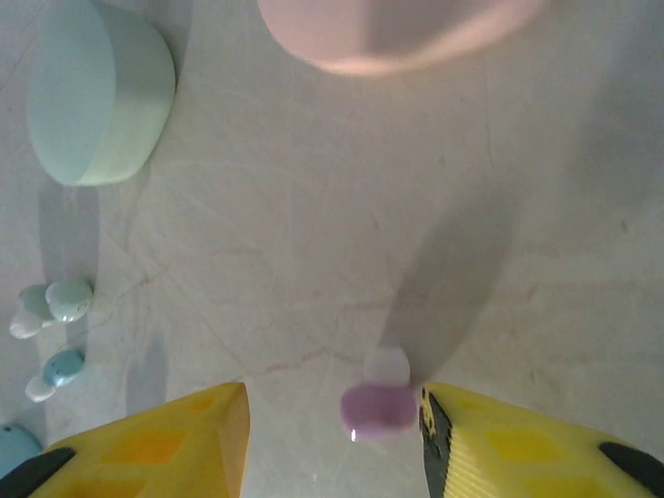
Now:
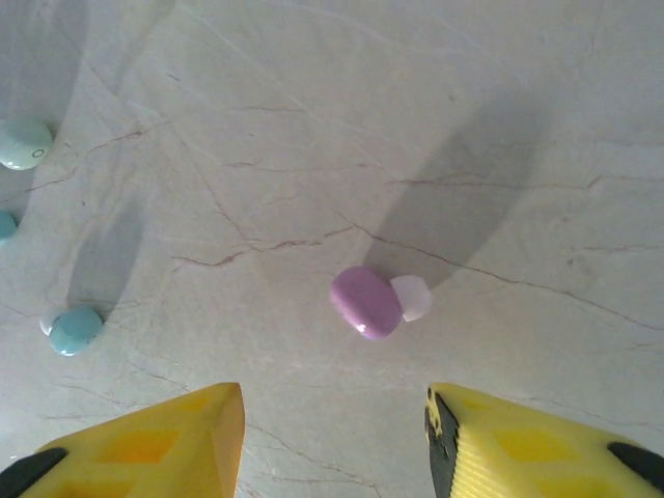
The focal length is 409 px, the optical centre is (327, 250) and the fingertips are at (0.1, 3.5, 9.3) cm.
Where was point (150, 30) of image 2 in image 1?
[139, 199]
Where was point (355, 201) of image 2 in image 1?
[320, 326]
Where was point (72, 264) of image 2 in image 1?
[124, 389]
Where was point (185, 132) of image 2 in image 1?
[178, 276]
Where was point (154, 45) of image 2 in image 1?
[143, 210]
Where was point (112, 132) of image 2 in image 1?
[129, 281]
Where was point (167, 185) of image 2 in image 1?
[175, 321]
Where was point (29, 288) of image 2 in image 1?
[100, 410]
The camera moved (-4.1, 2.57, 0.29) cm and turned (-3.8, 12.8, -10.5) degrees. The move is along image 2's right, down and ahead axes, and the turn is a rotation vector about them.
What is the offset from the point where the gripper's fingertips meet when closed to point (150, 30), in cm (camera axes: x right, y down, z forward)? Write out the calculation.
In image 1: (139, 199)
Lens distortion: small
Without the rotation = (139, 199) rotated by (3.8, -12.8, 10.5) degrees = (28, 114)
Disparity in x = 28 - 150 = -122 px
Pixels from centre = 28 - 327 = -299 px
Depth = (focal length * move right - pixels from centre * move ahead) / disparity = (409 * (-4.1) - (-299) * 0.29) / (-122) = (-1676.9 - (-86.71)) / (-122) = -1590.19 / (-122) = 13.0 cm
Right of the camera = (x - centre x) * depth / focal length = (150 - 327) * 13.0 / 409 = -5.6 cm
Down from the camera = (y - centre y) * depth / focal length = (30 - 250) * 13.0 / 409 = -7.0 cm
From the fingertips = (right, down, depth) - fingertips = (-5.6, -7.0, 13.0) - (0.1, 3.5, 9.3) = (-5.7, -10.5, 3.7) cm
Would the fingertips close on that exact spot? no
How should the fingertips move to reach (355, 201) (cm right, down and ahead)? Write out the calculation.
In image 1: (320, 326)
Lens distortion: small
Without the rotation = (320, 326) rotated by (3.8, -12.8, 10.5) degrees = (216, 289)
Disparity in x = 216 - 355 = -139 px
Pixels from centre = 216 - 327 = -111 px
Depth = (focal length * move right - pixels from centre * move ahead) / disparity = (409 * (-4.1) - (-111) * 0.29) / (-139) = (-1676.9 - (-32.19)) / (-139) = -1644.71 / (-139) = 11.8 cm
Right of the camera = (x - centre x) * depth / focal length = (355 - 327) * 11.8 / 409 = 0.8 cm
Down from the camera = (y - centre y) * depth / focal length = (201 - 250) * 11.8 / 409 = -1.4 cm
From the fingertips = (right, down, depth) - fingertips = (0.8, -1.4, 11.8) - (0.1, 3.5, 9.3) = (0.7, -4.9, 2.5) cm
Would the fingertips close on that exact spot? no
